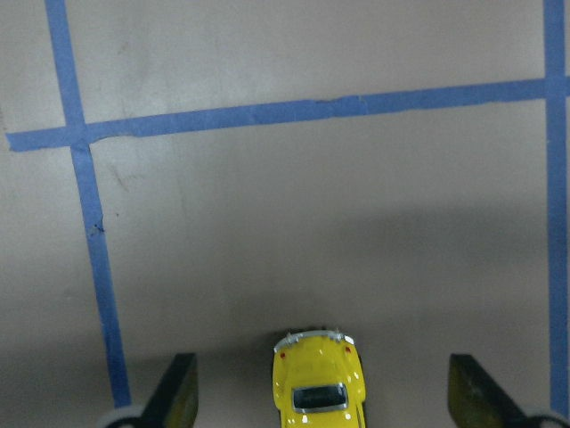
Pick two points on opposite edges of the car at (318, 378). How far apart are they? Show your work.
True size ≈ 4.5 cm
Edge pixels: (272, 378), (363, 378)
Size in the image = 363 − 272 = 91 px
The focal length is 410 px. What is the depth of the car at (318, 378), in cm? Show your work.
Depth = focal length × true size / size in the image = 410 × 4.5 / 91 = 20.3 cm
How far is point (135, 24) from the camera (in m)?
0.209
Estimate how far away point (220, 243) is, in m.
0.223
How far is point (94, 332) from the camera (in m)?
0.232
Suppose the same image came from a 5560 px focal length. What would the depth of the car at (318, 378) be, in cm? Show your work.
Depth = focal length × true size / size in the image = 5560 × 4.5 / 91 = 274.9 cm
